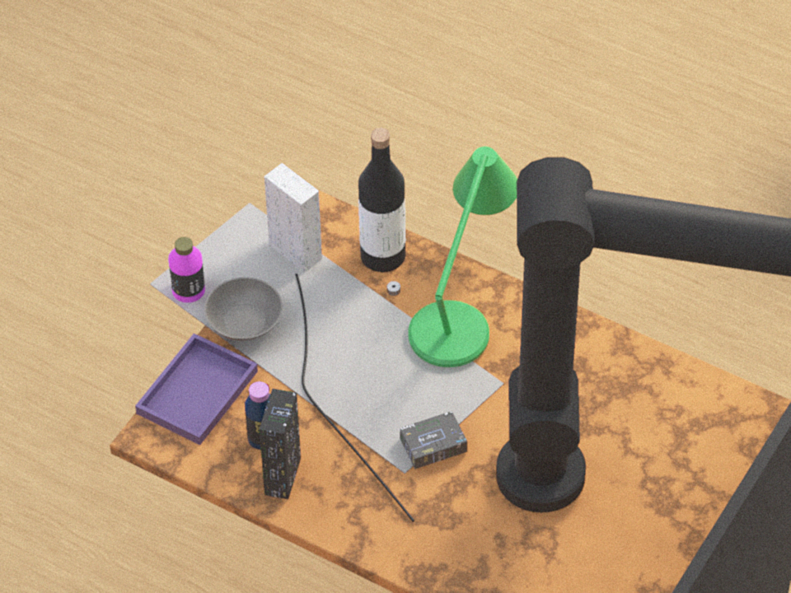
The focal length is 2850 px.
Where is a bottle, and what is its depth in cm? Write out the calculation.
Position in the image: (186, 271)
Endpoints: (170, 271), (203, 267)
Size in pixels = sqrt((203 - 170)^2 + (271 - 267)^2) = 33 px
Actual size: about 5.4 cm
Distance from the camera = focal length * actual size / size in pixels = 2850 * 5.4 / 33 = 466.4 cm
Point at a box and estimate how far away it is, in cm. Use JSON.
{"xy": [280, 443], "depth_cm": 434.1}
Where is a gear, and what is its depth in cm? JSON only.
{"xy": [393, 288], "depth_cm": 470.3}
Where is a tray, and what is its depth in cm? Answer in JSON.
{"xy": [196, 389], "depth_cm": 459.0}
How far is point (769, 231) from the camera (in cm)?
397.4
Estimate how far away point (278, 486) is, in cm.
443.4
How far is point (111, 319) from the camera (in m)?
5.64
